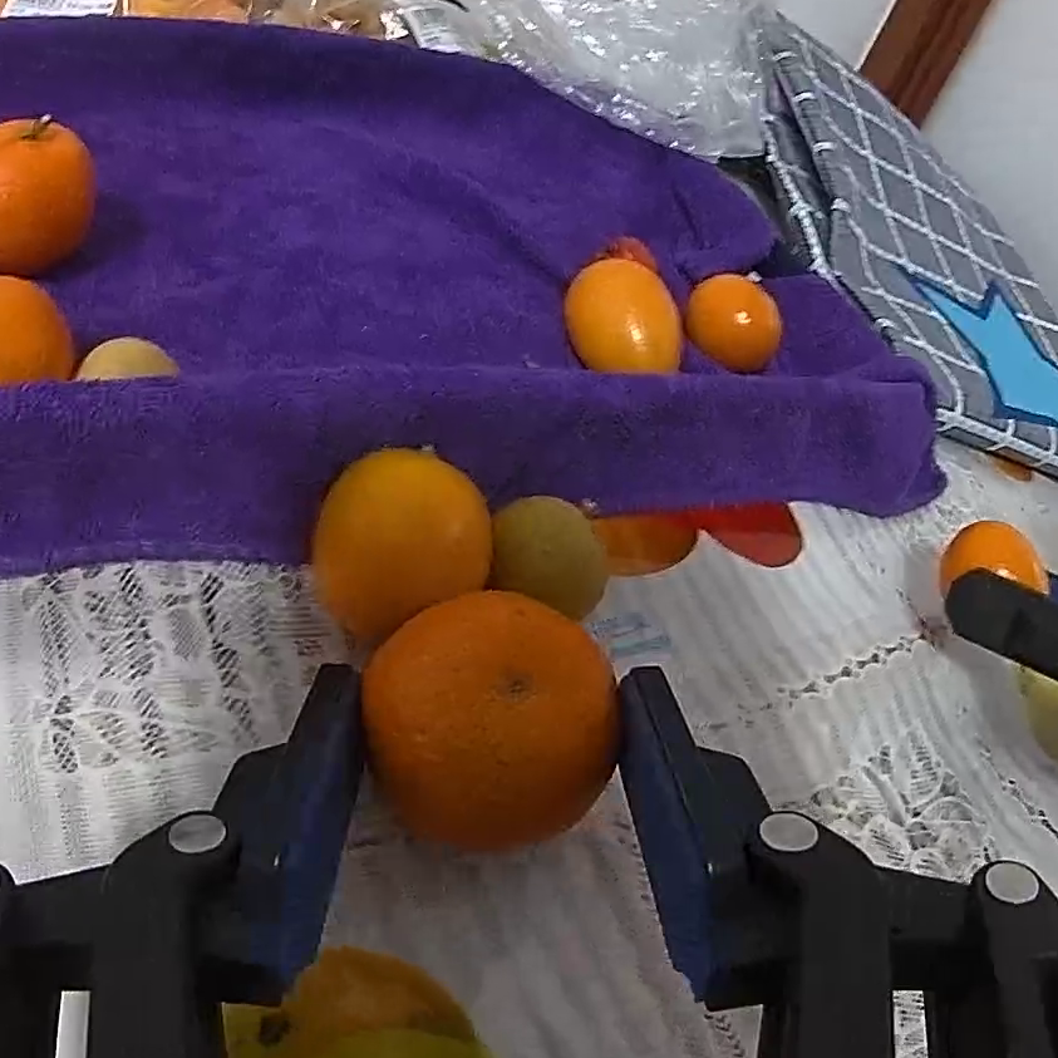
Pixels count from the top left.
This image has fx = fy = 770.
(1) What gripper opening do I need for the round orange near [491, 719]? Report lengths in cm. Leave out the unit.
Solution: 3.7
(2) between the round orange near [491, 719] and the purple towel near [352, 239] which is further from camera
Solution: purple towel
(3) Calculate the distance from the purple towel near [352, 239] to the round orange near [491, 719]. Report lengths in cm. Leave out the unit.
Solution: 16.5
